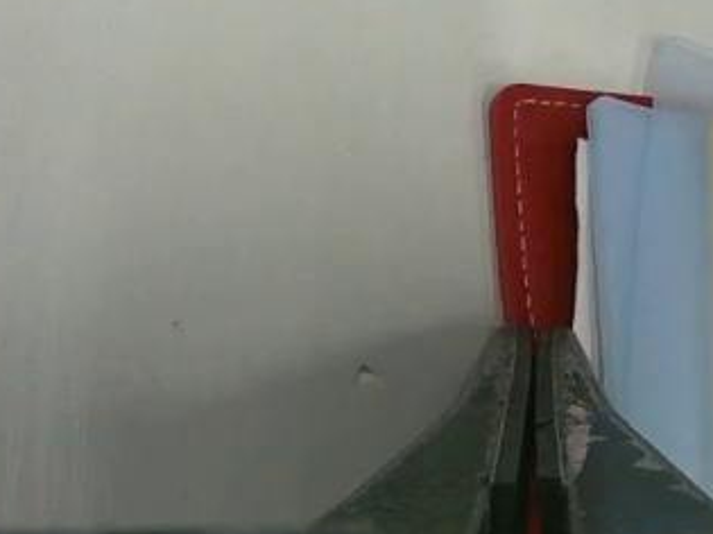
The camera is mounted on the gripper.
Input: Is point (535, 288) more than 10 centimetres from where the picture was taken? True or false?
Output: true
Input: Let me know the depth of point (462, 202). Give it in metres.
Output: Maybe 0.150 metres.
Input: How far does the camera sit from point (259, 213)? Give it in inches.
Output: Its depth is about 5.5 inches.
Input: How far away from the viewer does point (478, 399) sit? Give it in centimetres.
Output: The depth is 11.1 centimetres.
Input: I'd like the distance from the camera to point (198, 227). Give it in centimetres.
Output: Maybe 13.6 centimetres.
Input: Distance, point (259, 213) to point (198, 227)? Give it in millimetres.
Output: About 8 millimetres, straight-line.
